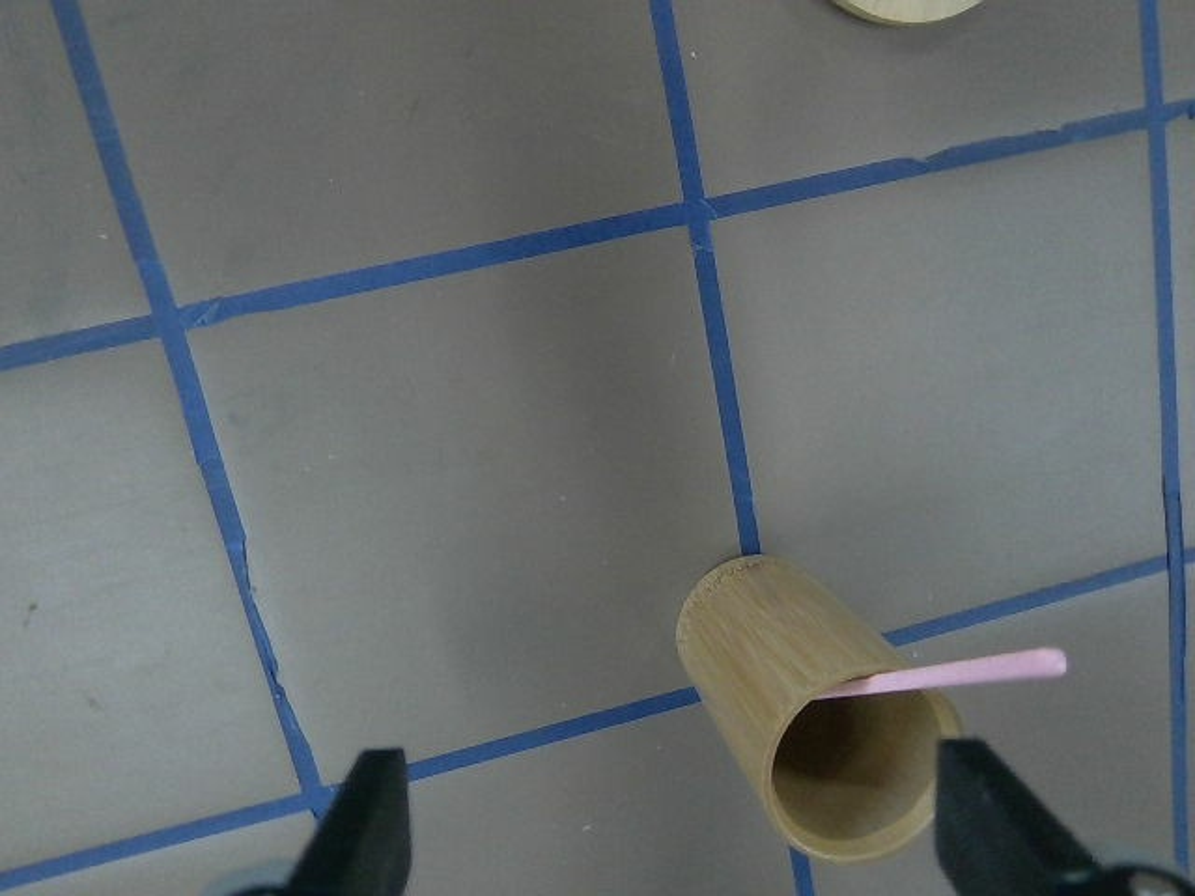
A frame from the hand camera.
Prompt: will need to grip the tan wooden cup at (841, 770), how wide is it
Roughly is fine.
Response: about 0.08 m

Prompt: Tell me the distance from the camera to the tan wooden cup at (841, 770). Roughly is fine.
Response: about 0.38 m

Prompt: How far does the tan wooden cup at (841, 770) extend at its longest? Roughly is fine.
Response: about 0.14 m

